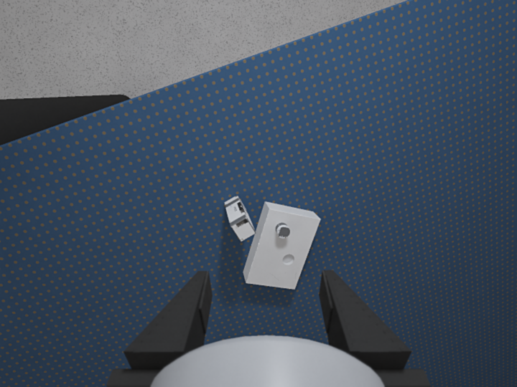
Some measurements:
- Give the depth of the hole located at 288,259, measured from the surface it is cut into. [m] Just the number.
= 0.005
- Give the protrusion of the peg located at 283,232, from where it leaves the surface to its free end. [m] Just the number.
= 0.011
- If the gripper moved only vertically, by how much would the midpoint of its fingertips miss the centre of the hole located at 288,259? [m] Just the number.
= 0.143
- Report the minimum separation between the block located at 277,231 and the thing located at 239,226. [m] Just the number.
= 0.022
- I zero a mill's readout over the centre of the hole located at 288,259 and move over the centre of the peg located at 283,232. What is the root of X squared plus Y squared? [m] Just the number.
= 0.047
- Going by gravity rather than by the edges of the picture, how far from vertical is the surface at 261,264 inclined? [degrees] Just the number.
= 90
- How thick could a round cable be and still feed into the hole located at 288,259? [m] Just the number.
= 0.016
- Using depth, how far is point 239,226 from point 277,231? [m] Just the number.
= 0.067
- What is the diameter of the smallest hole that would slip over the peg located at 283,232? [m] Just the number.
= 0.016
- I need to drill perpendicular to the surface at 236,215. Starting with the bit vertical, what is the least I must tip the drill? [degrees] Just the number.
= 90
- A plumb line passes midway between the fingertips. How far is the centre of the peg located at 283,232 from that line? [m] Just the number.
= 0.100
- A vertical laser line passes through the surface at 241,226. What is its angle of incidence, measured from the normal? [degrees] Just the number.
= 0
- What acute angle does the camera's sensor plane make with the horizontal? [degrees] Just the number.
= 22
